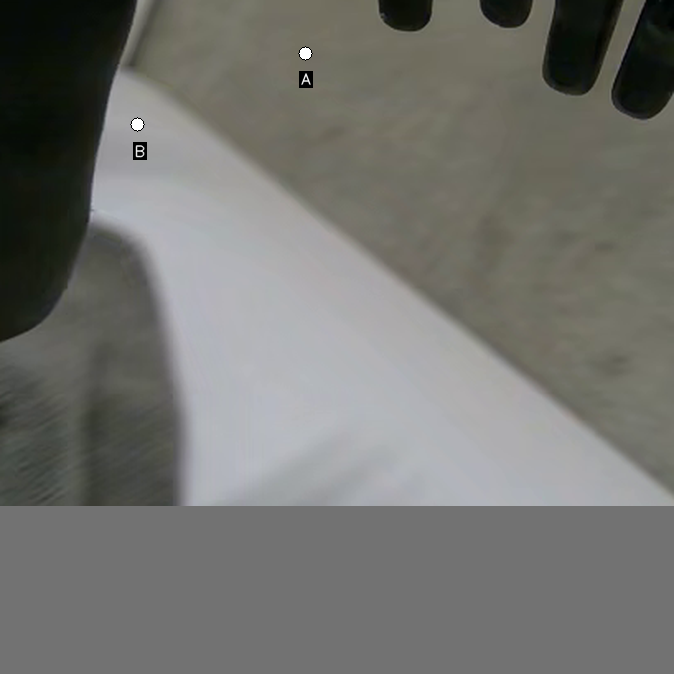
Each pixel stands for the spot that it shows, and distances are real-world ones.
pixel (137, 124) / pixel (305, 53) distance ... 22.5 cm.
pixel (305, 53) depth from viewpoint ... 82.5 cm.
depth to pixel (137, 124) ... 80.9 cm.
